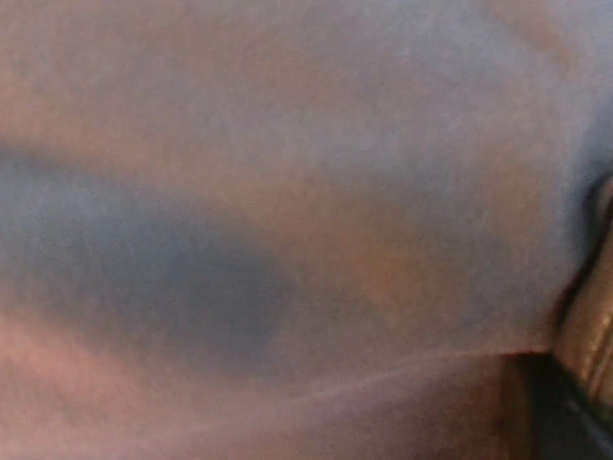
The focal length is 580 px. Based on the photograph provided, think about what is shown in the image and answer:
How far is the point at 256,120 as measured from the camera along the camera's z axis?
0.376 ft

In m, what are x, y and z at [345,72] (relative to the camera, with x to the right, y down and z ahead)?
(0.008, -0.031, 0.113)

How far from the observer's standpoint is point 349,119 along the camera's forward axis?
114 mm

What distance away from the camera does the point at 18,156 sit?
0.370 ft

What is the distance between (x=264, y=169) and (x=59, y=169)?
0.038 m

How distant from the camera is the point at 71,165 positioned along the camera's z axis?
0.114 meters

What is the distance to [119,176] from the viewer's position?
114 mm

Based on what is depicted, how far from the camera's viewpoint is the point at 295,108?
11.4 centimetres

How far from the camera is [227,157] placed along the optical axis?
11.5 centimetres

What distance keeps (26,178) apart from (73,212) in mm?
10

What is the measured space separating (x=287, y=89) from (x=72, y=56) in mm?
39

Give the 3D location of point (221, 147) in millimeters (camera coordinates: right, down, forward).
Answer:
(-16, -16, 115)

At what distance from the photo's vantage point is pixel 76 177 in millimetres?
114

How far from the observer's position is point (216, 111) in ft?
0.375

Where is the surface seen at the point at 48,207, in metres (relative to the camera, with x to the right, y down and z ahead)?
(-0.048, -0.004, 0.114)
